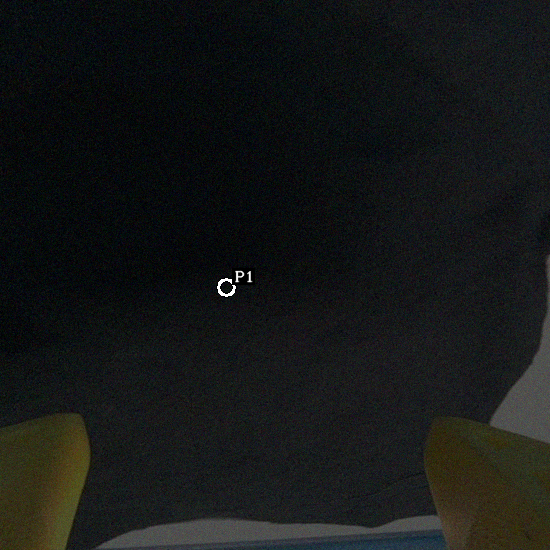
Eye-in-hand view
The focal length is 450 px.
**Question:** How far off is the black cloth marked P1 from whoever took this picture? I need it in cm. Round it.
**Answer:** Looks like 12 centimeters.

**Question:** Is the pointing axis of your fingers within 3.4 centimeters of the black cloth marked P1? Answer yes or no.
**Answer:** Yes

